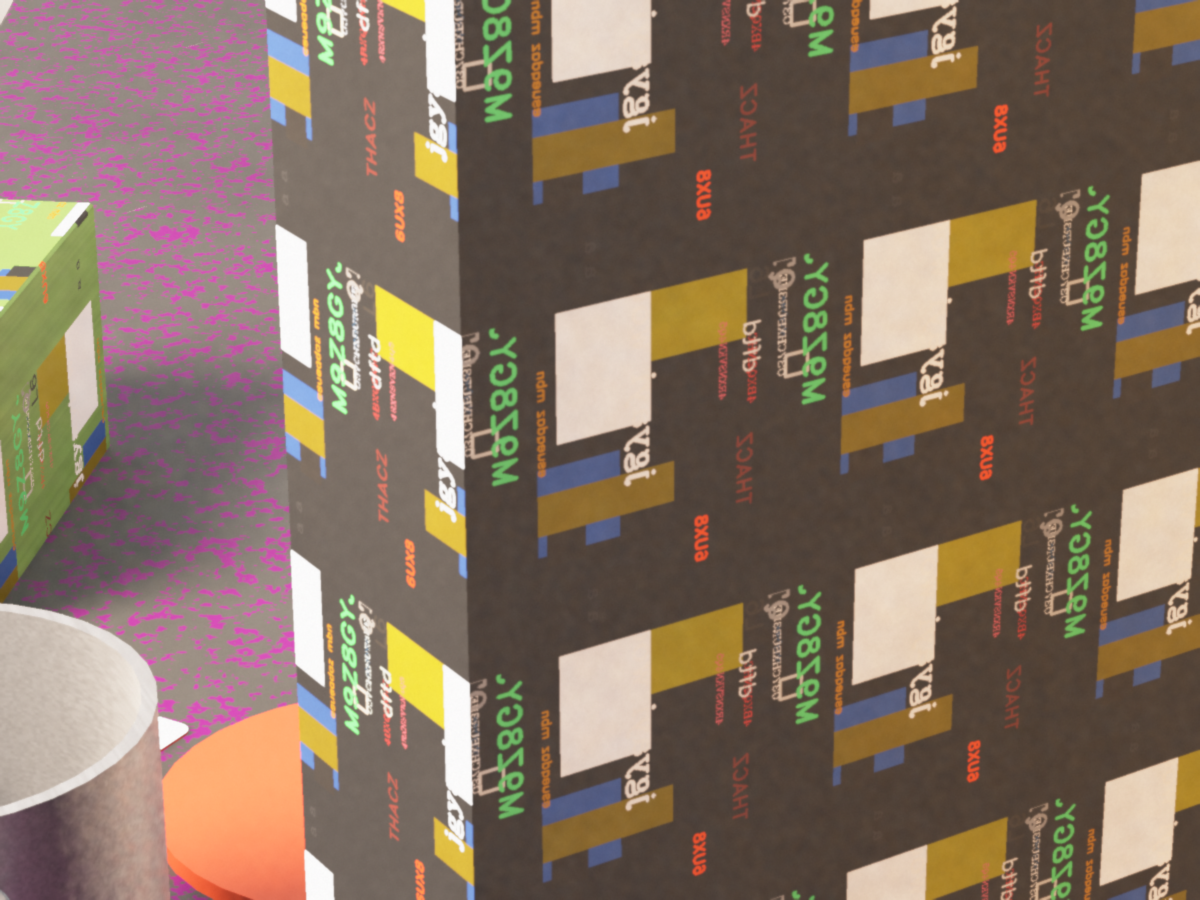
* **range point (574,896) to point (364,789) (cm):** 3.8
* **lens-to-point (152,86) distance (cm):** 127.2
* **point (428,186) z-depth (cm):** 47.3
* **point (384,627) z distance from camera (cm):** 51.6
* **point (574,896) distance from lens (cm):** 52.1
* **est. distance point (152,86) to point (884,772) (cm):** 77.6
